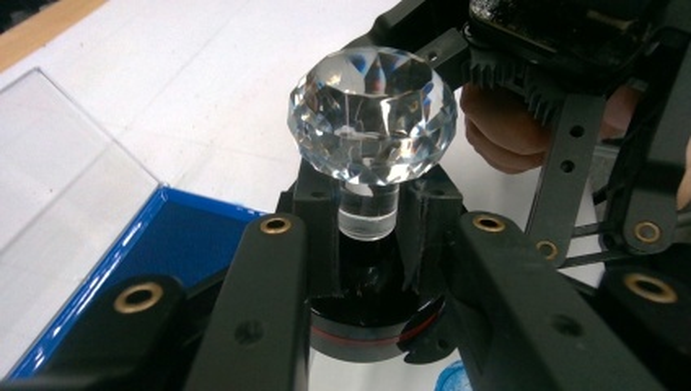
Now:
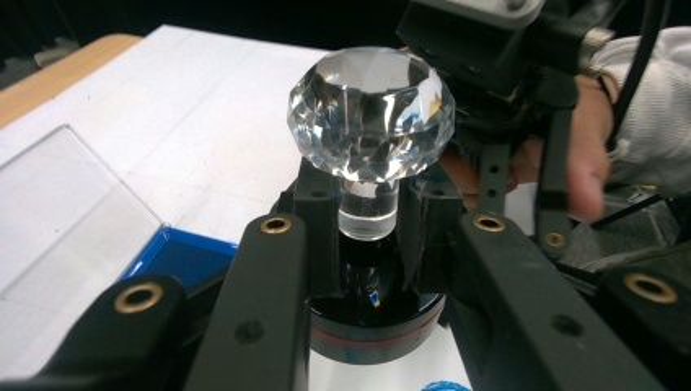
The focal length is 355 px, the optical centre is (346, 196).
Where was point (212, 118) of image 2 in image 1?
[215, 66]
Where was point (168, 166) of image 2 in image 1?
[168, 121]
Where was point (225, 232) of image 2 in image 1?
[230, 191]
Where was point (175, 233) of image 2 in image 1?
[174, 194]
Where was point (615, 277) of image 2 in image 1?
on the gripper
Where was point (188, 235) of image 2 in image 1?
[188, 195]
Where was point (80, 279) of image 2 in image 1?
[76, 242]
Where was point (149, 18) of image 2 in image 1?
out of view
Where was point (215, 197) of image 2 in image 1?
[219, 154]
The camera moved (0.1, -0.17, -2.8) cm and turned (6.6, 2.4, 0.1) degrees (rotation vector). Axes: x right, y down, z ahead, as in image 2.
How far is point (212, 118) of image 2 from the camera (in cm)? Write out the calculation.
Same point in image 1: (215, 66)
Lens distortion: small
Without the rotation = (215, 66) rotated by (-6.6, -2.4, -0.1) degrees = (203, 109)
Parallax in x = 203 − 212 = -9 px, too small to triangulate
Depth ≈ 36.3 cm
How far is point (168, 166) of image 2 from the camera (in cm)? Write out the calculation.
Same point in image 1: (168, 121)
Lens distortion: small
Without the rotation = (168, 121) rotated by (-6.6, -2.4, -0.1) degrees = (152, 162)
Parallax in x = 152 − 168 = -16 px
Pixels from centre = 152 − 346 = -194 px
Depth = (focal length × move right − pixels from centre × move ahead) ÷ parallax = (355 × 0.1 − (-194) × (-2.8)) ÷ (-16) = (35.5 − 543.2) ÷ (-16) = -507.7 ÷ (-16) = 31.7 cm
